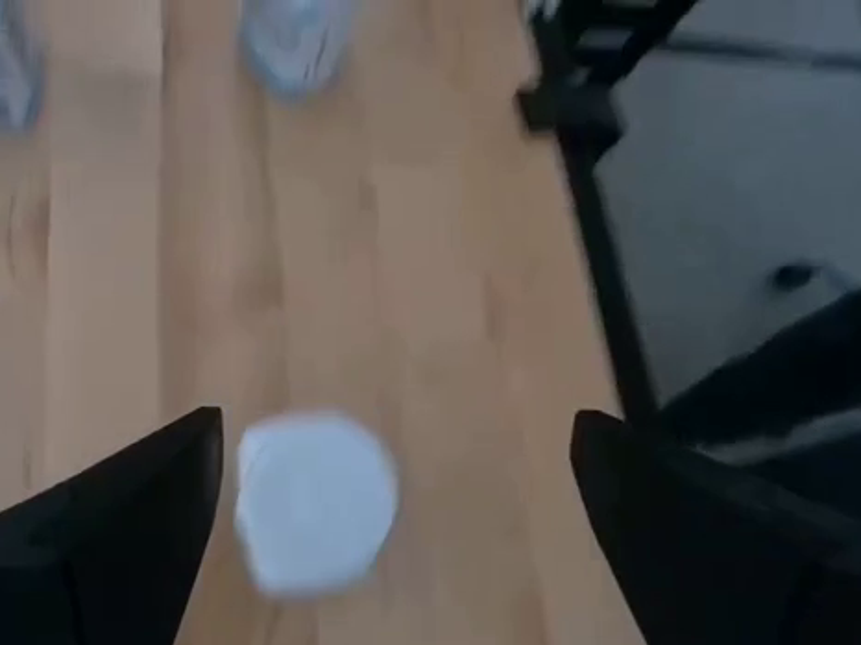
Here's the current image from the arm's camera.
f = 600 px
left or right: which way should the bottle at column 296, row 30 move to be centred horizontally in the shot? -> right
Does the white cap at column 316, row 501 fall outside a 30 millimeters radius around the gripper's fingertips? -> yes
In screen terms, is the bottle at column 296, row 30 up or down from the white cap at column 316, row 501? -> up
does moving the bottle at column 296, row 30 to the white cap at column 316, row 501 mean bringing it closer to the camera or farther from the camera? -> closer
